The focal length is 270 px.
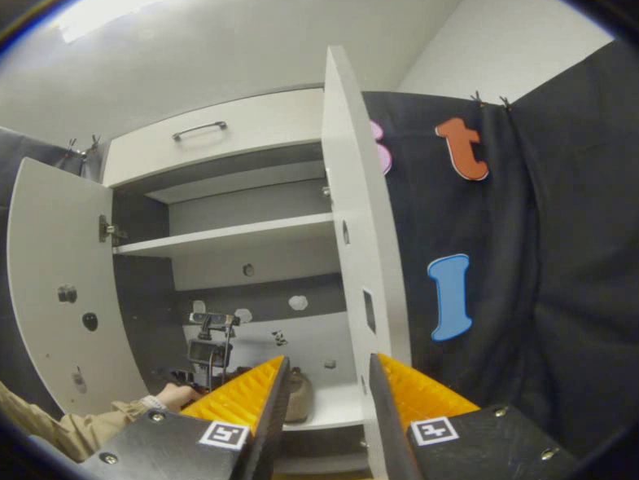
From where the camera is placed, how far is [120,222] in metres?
0.459

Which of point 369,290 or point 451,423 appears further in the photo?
point 369,290

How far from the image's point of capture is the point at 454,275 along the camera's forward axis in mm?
676

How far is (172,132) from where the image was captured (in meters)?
0.433

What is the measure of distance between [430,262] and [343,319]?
30.4 centimetres

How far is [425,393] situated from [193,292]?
73.7 centimetres

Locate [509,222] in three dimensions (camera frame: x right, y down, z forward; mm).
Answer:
(627, -74, 698)

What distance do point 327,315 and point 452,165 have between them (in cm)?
64.6

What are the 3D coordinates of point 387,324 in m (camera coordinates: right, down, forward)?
(0.044, 0.062, 0.155)

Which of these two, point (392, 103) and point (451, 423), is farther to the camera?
point (392, 103)

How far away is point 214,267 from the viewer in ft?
2.302

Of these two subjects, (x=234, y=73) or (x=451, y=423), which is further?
(x=234, y=73)

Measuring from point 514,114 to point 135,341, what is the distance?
1538 millimetres

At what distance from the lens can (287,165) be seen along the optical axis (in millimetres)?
547

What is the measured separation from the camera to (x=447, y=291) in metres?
0.671

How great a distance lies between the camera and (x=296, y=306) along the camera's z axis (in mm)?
689

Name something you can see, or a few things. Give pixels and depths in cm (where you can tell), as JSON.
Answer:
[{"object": "brown shoe", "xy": [296, 394]}, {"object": "shelf", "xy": [228, 235], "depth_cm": 44.4}, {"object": "drawer", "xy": [199, 130], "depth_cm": 43.4}, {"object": "sleeve", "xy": [49, 426]}]

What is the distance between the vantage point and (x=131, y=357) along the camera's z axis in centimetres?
38.3
